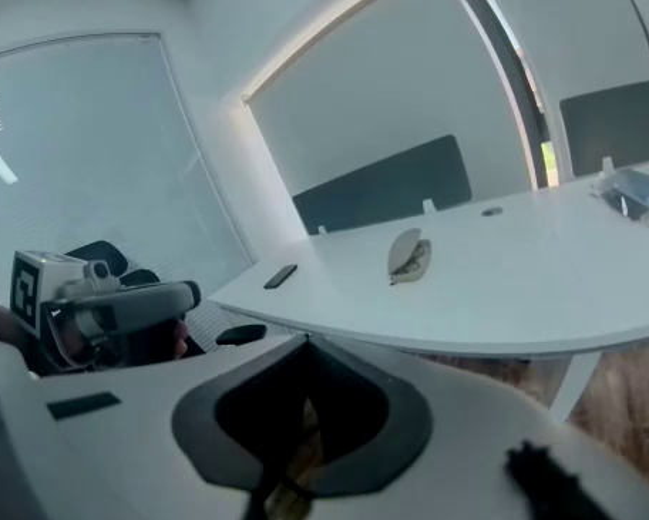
### which of the case at (x=410, y=257) and the spot at pixel (x=309, y=73) does the camera see from farther away
The farther one is the spot at pixel (x=309, y=73).

### How far into the scene is the spot at pixel (x=335, y=121), counting from the camera? No need to be exact.
It's roughly 88 cm from the lens.

### Estimate the camera's range to the spot at pixel (x=244, y=240). No need to be exact.
It's 109 cm away.

### what depth is the spot at pixel (x=320, y=187) at
No need to be exact.
Depth: 93 cm.

